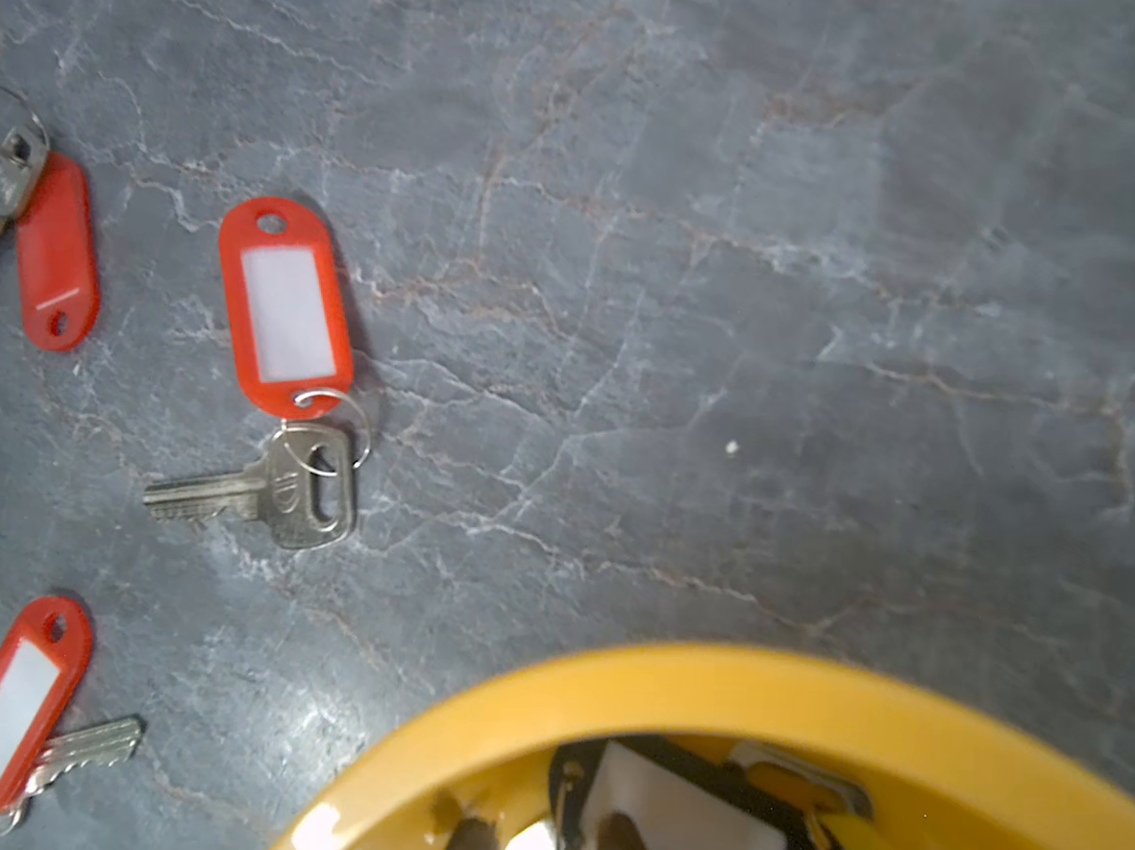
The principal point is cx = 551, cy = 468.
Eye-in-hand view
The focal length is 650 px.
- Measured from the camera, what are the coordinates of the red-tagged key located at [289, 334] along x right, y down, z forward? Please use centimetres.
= (-5.1, -2.5, 13.1)
